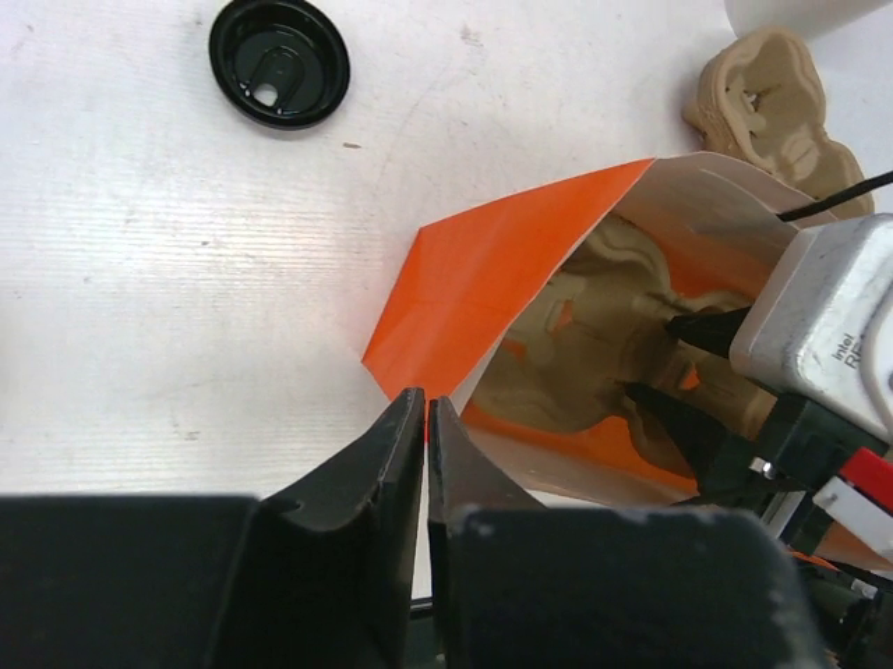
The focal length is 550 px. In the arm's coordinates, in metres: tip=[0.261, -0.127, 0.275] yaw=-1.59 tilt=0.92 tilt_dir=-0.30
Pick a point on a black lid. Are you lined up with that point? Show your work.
Black lid: pixel (281, 63)
Spot straight below the gripper: (315, 357)
Offset right in the image ≈ -0.027 m
Offset up in the image ≈ 0.202 m
Image right, in the arm's axes = (cos(yaw), sin(yaw)) = (cos(-1.59), sin(-1.59)) = (-0.019, -1.000)
Image up, in the arm's axes = (-sin(yaw), cos(yaw)) = (1.000, -0.019)
Move = offset right × image right + offset up × image up = -0.027 × (-0.019, -1.000) + 0.202 × (1.000, -0.019) = (0.203, 0.023) m
Target = tip + move = (0.261, -0.127) + (0.203, 0.023) = (0.464, -0.104) m
Distance to move = √(0.203² + 0.023²) = 0.204 m
Lined up (within 0.02 m)? 0.204 ≥ 0.02, so no
